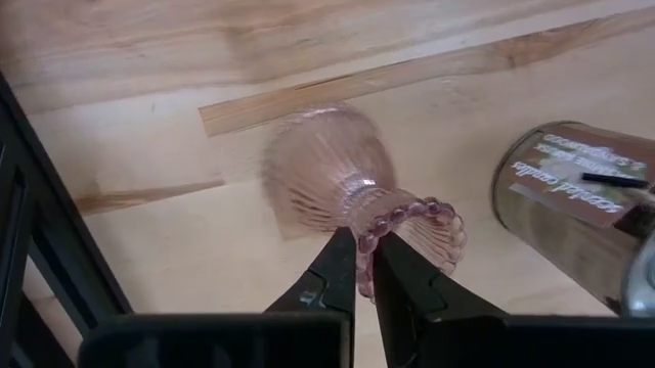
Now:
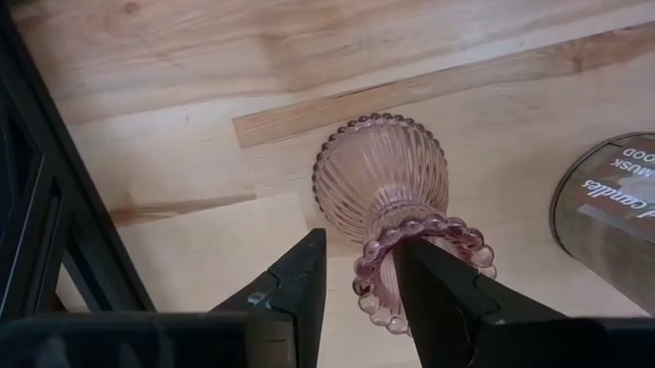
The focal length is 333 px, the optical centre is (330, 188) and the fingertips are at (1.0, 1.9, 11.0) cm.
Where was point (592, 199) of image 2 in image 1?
[519, 178]
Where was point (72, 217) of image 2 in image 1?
[36, 205]
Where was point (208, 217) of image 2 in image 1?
[176, 204]
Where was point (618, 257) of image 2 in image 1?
[541, 227]
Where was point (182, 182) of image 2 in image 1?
[150, 170]
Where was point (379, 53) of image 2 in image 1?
[337, 47]
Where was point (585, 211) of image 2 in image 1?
[515, 188]
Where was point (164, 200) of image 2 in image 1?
[131, 188]
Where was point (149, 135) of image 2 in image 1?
[115, 124]
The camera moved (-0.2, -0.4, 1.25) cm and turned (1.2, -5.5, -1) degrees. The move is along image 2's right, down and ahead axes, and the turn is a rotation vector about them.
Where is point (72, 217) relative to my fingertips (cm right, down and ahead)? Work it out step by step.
Match in image 1: (36, 205)
Lens distortion: small
Without the rotation = (36, 205) rotated by (-1.2, 5.5, 1) degrees = (88, 206)
Disparity in x = 88 − 72 = 16 px
Pixels from centre = 88 − 330 = -242 px
Depth = (focal length × move right − pixels from centre × move ahead) ÷ disparity = (333 × (-0.2) − (-242) × 1.25) ÷ 16 = (-66.6 − (-302.5)) ÷ 16 = 235.9 ÷ 16 = 14.7 cm
Right of the camera ≈ -11.6 cm
Down from the camera ≈ 1.3 cm
Offset = (right, down, depth) − fingertips = (-11.6, 1.3, 14.7) − (1.0, 1.9, 11.0) = (-12.6, -0.6, 3.7) cm
Between the fingers? no
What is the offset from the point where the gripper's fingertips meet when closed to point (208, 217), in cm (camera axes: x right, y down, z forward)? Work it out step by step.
Match in image 1: (176, 204)
Lens distortion: small, but the point shifts too little to triangulate reliably
Depth ≈ 17.4 cm
Right of the camera = (x − centre x) × depth ÷ focal length = (208 − 330) × 17.4 ÷ 333 = -6.4 cm
Down from the camera = (y − centre y) × depth ÷ focal length = (217 − 188) × 17.4 ÷ 333 = 1.5 cm
Offset = (right, down, depth) − fingertips = (-6.4, 1.5, 17.4) − (1.0, 1.9, 11.0) = (-7.4, -0.4, 6.4) cm
Between the fingers? no
